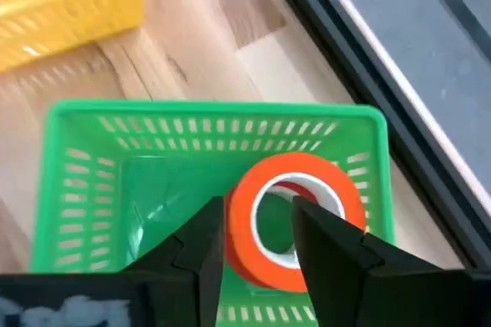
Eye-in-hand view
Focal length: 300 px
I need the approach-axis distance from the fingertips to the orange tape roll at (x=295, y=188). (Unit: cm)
About 4.3 cm.

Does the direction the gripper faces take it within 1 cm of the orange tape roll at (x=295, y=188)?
No.

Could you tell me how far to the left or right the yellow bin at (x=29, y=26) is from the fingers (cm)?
Left by 12.0 cm.

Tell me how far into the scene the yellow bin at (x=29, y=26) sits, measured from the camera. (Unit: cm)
About 15.3 cm.

